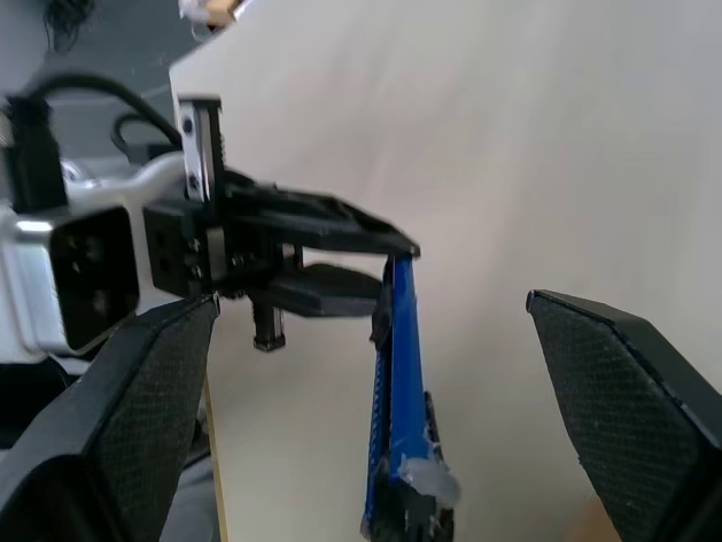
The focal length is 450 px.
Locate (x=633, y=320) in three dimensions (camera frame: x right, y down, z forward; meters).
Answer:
(0.045, 0.008, 0.075)

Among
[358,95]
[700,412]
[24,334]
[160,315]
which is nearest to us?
[700,412]

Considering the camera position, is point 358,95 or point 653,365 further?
point 358,95

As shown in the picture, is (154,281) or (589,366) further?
(154,281)

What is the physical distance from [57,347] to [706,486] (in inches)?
5.50

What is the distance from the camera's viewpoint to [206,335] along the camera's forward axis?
3.73 inches

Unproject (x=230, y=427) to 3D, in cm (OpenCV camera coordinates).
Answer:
(-7.2, 8.6, 24.8)

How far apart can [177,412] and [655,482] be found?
0.241ft

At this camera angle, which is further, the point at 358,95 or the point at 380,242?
the point at 358,95

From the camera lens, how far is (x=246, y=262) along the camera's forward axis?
6.32 inches

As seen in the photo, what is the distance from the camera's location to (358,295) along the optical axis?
0.150m

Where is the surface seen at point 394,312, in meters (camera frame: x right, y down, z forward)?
(0.008, 0.011, 0.116)

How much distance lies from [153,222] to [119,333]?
0.085 meters

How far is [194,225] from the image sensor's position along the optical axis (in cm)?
14.4

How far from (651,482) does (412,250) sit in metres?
0.086

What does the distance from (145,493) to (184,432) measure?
15 millimetres

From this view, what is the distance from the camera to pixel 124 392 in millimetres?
60

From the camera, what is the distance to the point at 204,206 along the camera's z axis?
0.150m

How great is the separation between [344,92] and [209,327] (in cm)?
28.0

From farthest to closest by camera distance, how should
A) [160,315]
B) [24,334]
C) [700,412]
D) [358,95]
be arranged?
[358,95] > [24,334] > [160,315] > [700,412]

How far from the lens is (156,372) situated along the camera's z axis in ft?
0.226

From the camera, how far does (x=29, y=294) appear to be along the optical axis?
0.116 meters

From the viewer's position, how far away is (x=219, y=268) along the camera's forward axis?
15.3 cm
